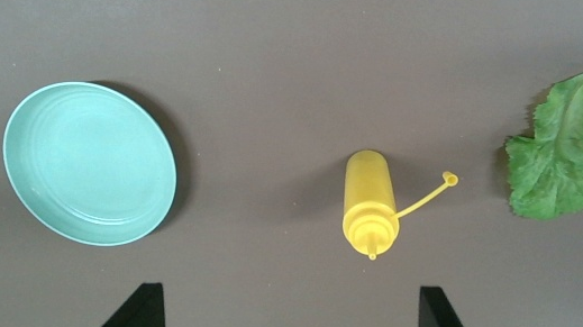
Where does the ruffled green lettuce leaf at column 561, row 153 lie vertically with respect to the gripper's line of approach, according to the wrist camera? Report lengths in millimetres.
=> Up 8 millimetres.
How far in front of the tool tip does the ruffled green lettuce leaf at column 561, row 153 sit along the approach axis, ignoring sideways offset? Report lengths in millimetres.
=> ~303 millimetres.
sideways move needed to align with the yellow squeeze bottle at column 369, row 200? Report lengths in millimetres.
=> Right 51 millimetres.
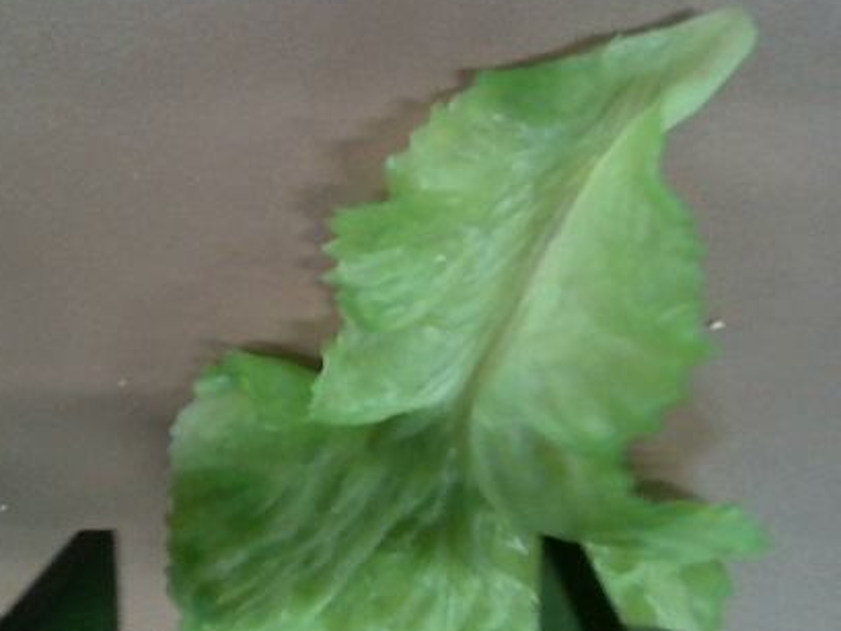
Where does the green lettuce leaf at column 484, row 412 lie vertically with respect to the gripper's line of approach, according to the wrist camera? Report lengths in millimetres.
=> Up 37 millimetres.
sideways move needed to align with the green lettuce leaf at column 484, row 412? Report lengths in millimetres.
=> Right 28 millimetres.
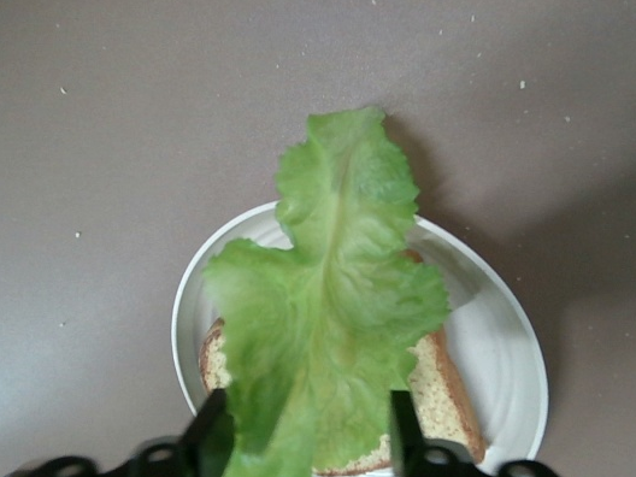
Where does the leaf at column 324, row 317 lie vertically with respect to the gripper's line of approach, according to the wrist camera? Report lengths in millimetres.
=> Up 35 millimetres.
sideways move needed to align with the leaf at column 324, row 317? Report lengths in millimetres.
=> Right 4 millimetres.
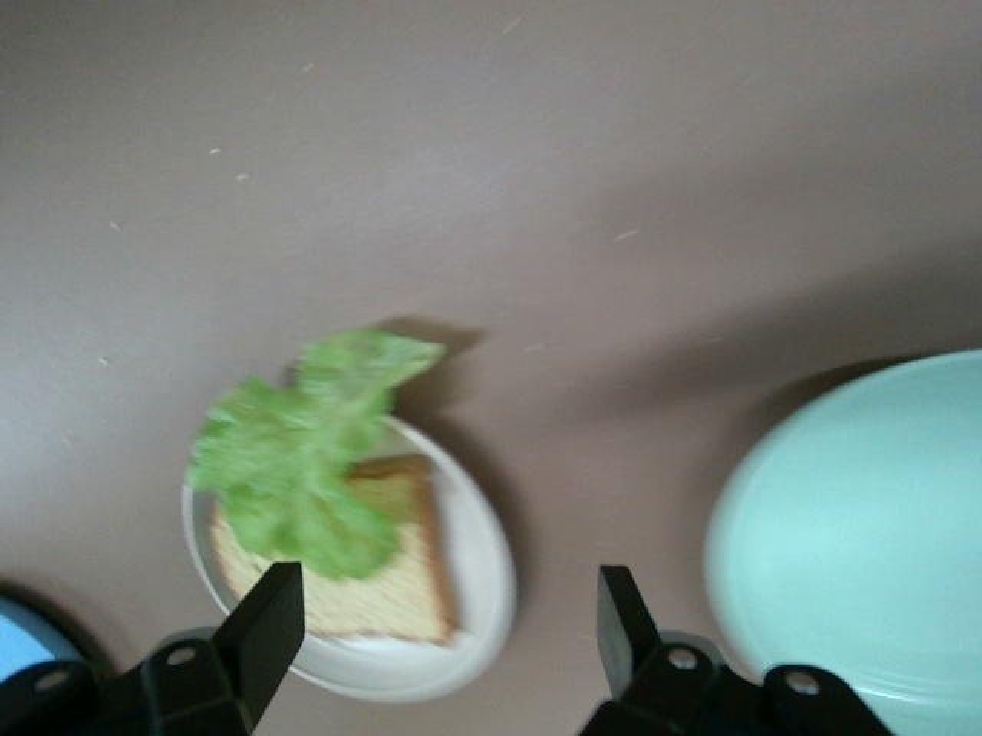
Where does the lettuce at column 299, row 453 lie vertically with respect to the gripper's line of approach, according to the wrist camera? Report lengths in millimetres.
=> Up 5 millimetres.
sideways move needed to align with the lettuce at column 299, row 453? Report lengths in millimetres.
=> Left 83 millimetres.
